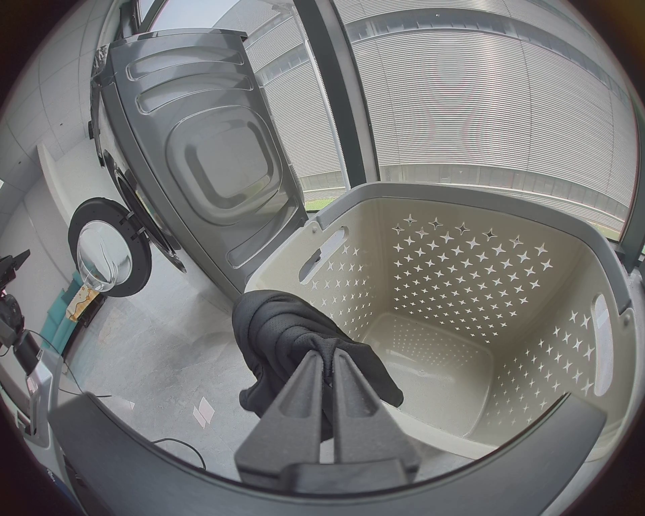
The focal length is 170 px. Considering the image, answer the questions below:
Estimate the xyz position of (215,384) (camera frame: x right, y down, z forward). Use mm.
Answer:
(-340, 399, 419)

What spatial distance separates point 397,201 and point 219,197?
347mm

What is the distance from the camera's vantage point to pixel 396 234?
285mm

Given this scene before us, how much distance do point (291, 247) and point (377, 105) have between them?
61.0 cm

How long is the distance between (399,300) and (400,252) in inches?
5.69

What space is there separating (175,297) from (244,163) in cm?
97.8

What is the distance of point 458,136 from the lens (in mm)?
412

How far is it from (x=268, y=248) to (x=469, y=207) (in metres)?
0.45

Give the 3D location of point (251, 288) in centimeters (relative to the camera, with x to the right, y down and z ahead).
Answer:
(-6.6, 2.8, 15.3)

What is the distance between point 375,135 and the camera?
1.801 feet

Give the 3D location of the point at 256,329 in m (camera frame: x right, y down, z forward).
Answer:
(-0.048, 0.052, 0.117)

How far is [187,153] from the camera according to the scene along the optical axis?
250 millimetres

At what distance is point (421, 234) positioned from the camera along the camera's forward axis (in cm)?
25.6

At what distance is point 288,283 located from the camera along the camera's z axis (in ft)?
0.66

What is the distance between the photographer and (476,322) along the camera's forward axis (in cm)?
27.4

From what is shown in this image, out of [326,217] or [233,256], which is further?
[233,256]

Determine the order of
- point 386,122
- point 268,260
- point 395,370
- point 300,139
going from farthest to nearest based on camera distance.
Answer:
point 300,139 → point 386,122 → point 395,370 → point 268,260

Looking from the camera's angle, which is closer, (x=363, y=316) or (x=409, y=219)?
(x=409, y=219)

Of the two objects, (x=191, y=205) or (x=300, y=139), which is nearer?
(x=191, y=205)

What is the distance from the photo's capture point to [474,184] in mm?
487

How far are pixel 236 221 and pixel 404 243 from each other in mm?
357

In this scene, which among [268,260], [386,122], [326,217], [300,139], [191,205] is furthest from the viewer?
[300,139]

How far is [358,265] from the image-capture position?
0.31 metres
